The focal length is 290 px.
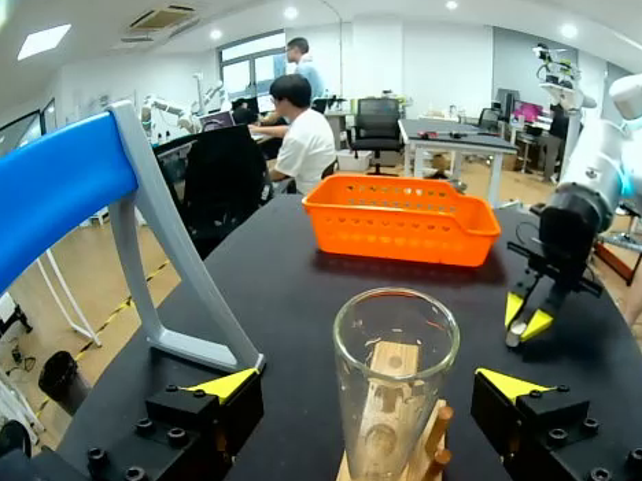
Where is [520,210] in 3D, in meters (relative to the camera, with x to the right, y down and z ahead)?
(1.644, -0.292, 2.014)

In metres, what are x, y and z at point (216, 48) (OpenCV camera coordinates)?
(-2.434, -4.183, 5.046)

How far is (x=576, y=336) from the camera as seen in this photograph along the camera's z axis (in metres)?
0.24

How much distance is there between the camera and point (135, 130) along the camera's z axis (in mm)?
175

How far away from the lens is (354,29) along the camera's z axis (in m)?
4.00

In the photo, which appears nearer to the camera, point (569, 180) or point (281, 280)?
point (569, 180)

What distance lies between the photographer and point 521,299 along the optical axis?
10.13 inches

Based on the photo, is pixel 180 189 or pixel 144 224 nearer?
pixel 180 189

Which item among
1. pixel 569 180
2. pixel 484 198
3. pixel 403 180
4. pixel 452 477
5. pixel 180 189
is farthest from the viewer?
pixel 484 198

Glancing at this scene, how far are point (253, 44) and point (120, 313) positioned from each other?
551.0 centimetres

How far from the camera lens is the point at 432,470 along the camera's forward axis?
12.8 cm

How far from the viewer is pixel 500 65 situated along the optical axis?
11.824 feet

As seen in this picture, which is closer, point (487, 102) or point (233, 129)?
point (233, 129)

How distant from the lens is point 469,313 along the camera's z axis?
31.3cm

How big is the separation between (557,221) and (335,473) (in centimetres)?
32.1

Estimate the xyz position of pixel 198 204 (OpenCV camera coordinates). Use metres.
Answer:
(-0.498, -0.150, 1.100)

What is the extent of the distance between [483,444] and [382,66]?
5139 millimetres

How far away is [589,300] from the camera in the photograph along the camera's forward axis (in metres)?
0.29

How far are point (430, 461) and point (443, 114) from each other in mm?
3813

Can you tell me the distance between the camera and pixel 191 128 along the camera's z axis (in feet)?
7.80

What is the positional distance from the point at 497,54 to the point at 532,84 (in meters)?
0.82

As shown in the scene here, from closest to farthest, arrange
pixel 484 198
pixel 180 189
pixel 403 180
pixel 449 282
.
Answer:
pixel 449 282 < pixel 403 180 < pixel 180 189 < pixel 484 198

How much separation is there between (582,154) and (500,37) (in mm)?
5292
